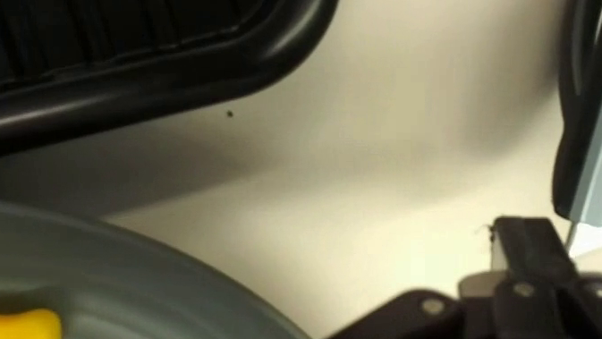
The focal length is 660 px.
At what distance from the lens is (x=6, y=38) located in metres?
0.187

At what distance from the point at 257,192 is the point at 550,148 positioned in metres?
0.097

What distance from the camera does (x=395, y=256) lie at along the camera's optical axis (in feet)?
0.691

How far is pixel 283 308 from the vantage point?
0.209m

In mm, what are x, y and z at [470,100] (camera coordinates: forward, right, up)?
(205, 54, 22)

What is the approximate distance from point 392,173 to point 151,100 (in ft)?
0.256

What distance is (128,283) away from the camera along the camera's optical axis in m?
0.188

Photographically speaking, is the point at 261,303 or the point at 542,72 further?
the point at 542,72

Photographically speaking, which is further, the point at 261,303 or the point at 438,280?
the point at 438,280

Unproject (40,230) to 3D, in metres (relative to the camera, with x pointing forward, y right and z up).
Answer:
(0.171, -0.062, -0.015)

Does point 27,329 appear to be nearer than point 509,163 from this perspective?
Yes

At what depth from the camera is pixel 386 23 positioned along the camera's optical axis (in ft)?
0.650

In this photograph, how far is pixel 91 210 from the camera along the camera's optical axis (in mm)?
198

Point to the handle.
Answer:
[584,23]

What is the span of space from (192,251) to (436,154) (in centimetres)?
8.1

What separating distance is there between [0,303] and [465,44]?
0.152 meters

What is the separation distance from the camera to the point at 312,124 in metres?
0.201

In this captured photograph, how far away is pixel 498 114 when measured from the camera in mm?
206
